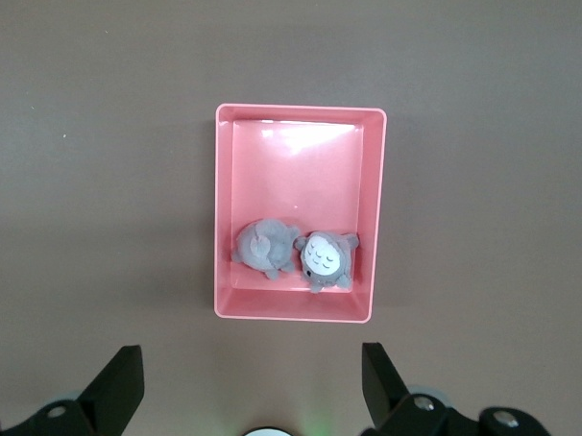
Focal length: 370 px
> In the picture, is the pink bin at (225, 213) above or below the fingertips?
Above.
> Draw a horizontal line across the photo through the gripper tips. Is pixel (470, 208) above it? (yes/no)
Yes.
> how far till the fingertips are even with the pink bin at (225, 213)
Approximately 44.3 centimetres.
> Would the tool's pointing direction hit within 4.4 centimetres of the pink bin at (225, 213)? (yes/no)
no
